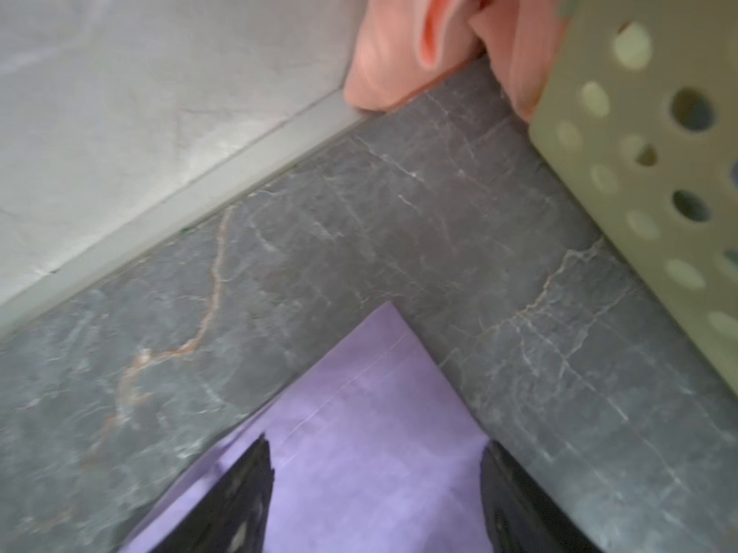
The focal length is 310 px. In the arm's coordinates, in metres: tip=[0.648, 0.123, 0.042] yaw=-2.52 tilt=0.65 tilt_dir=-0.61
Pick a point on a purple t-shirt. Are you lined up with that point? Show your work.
Purple t-shirt: at (361, 407)
Spot straight below the gripper: (389, 429)
Gap right in the image ≈ -0.011 m
Gap up in the image ≈ 0.008 m
Image right, in the arm's axes = (cos(yaw), sin(yaw)) = (cos(-2.52), sin(-2.52)) = (-0.813, -0.582)
Image up, in the arm's axes = (-sin(yaw), cos(yaw)) = (0.582, -0.813)
Move = gap right · image right + gap up · image up = -0.011 · (-0.813, -0.582) + 0.008 · (0.582, -0.813) = (0.014, 0.000) m
Target = tip + move = (0.648, 0.123) + (0.014, 0.000) = (0.662, 0.123) m
Length of the move = √(0.014² + 0.000²) = 0.014 m
Lined up (within 0.02 m)? 0.014 < 0.02, so yes
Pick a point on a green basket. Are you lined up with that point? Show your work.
Green basket: at (697, 191)
Spot straight below the gripper: (389, 429)
Gap right in the image ≈ 0.073 m
Gap up in the image ≈ 0.061 m
Image right, in the arm's axes = (cos(yaw), sin(yaw)) = (cos(-2.52), sin(-2.52)) = (-0.813, -0.582)
Image up, in the arm's axes = (-sin(yaw), cos(yaw)) = (0.582, -0.813)
Move = gap right · image right + gap up · image up = 0.073 · (-0.813, -0.582) + 0.061 · (0.582, -0.813) = (-0.024, -0.092) m
Target = tip + move = (0.648, 0.123) + (-0.024, -0.092) = (0.624, 0.031) m
Length of the move = √((-0.024)² + (-0.092)²) = 0.095 m
Lined up (within 0.02 m)? 0.095 ≥ 0.02, so no
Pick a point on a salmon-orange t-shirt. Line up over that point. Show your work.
Salmon-orange t-shirt: at (395, 48)
Spot straight below the gripper: (389, 429)
Gap right in the image ≈ 0.007 m
Gap up in the image ≈ 0.135 m
Image right, in the arm's axes = (cos(yaw), sin(yaw)) = (cos(-2.52), sin(-2.52)) = (-0.813, -0.582)
Image up, in the arm's axes = (-sin(yaw), cos(yaw)) = (0.582, -0.813)
Move = gap right · image right + gap up · image up = 0.007 · (-0.813, -0.582) + 0.135 · (0.582, -0.813) = (0.073, -0.114) m
Target = tip + move = (0.648, 0.123) + (0.073, -0.114) = (0.721, 0.009) m
Length of the move = √(0.073² + (-0.114)²) = 0.135 m
Already lined up (within 0.02 m)? 0.135 ≥ 0.02, so no
